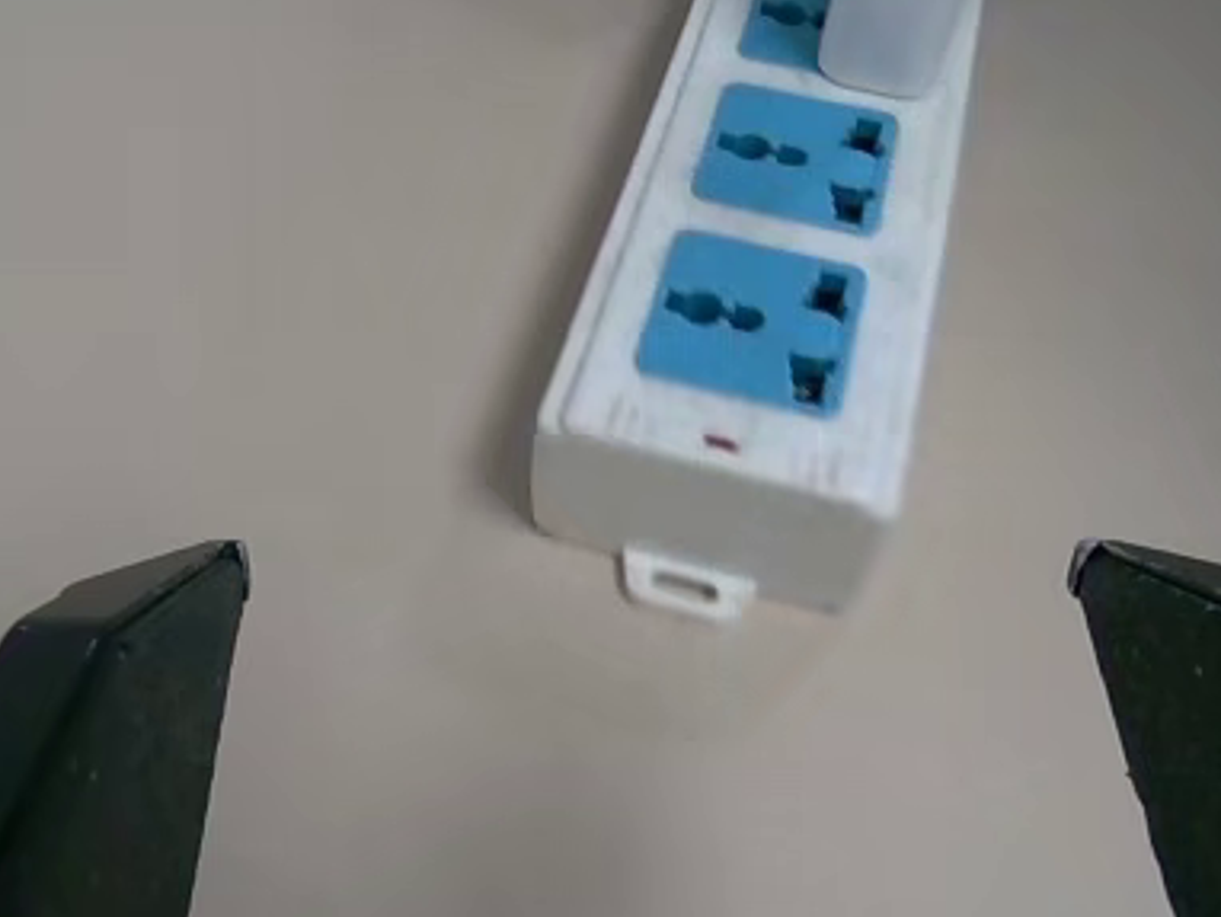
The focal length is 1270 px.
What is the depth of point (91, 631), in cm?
7.7
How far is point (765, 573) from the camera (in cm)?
19.3
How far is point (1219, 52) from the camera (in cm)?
27.8
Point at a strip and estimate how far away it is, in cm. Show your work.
Position in the image: (759, 292)
Opposite edges: (626, 178), (940, 265)
Size in pixels = sqrt((940 - 626)^2 + (265 - 178)^2) = 326 px
Physical size: about 5.2 cm
Depth = focal length * physical size / size in pixels = 1270 * 5.2 / 326 = 20.3 cm
